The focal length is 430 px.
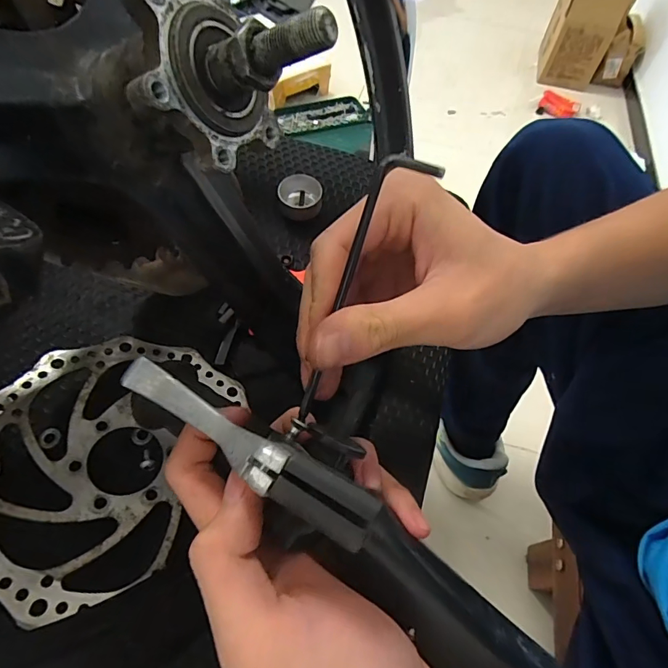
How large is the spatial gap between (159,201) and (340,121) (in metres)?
1.108

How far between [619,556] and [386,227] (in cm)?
33.1

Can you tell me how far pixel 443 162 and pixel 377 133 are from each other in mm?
963

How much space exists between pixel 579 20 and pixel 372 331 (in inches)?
57.72

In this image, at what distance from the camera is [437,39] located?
4.781 ft

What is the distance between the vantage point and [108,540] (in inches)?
8.52

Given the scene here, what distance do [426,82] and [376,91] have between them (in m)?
1.210

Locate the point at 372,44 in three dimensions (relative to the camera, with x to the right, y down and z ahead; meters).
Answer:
(0.025, -0.185, 0.276)

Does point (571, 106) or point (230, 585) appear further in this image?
point (571, 106)

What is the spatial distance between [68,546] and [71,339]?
0.132 metres

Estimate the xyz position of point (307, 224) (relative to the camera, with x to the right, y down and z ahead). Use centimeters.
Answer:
(-2.2, -8.8, 34.8)

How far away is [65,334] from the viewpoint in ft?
0.938

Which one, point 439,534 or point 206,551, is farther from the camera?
point 439,534

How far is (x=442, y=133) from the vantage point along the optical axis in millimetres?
1197

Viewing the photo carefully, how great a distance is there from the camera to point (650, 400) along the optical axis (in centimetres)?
34.4

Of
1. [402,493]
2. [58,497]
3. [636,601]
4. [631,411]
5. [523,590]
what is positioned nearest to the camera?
[402,493]

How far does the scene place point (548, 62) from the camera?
1261mm

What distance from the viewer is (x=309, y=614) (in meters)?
0.135

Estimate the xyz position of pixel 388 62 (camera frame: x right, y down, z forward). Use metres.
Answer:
(0.036, -0.178, 0.284)

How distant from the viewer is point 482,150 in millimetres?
1172

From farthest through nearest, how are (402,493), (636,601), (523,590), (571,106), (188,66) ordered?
1. (571,106)
2. (523,590)
3. (636,601)
4. (402,493)
5. (188,66)

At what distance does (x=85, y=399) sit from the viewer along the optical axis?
0.248 m

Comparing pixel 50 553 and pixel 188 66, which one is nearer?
pixel 188 66
